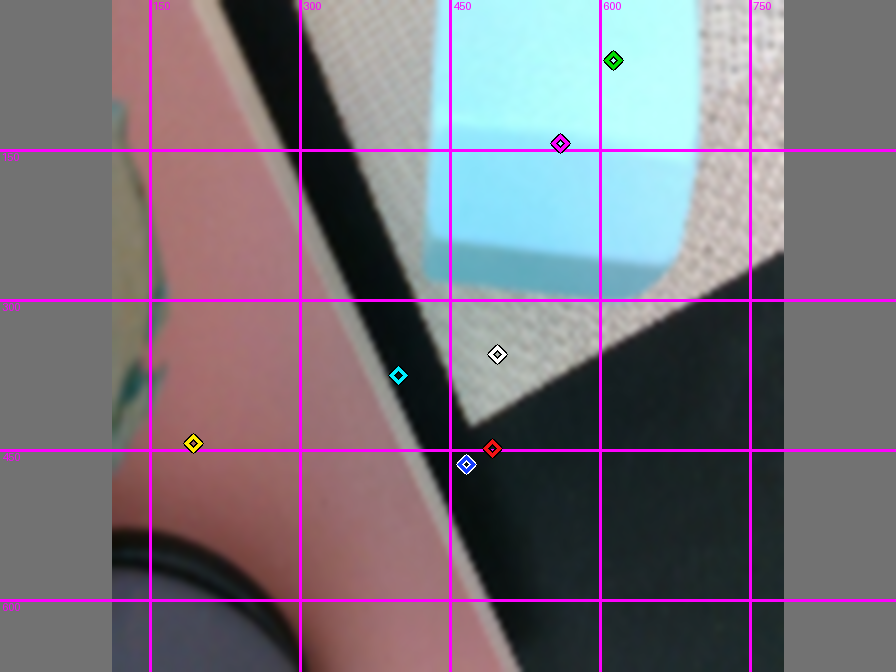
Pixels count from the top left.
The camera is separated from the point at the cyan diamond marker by 20.1 centimeters.
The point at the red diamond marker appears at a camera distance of 21.2 centimeters.
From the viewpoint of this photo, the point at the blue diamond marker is 21.4 centimeters away.
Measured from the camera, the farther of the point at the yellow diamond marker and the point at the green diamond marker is the point at the yellow diamond marker.
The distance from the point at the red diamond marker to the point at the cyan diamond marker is 3.7 centimeters.
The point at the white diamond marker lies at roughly 19.7 centimeters from the camera.
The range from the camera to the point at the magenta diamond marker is 10.9 centimeters.
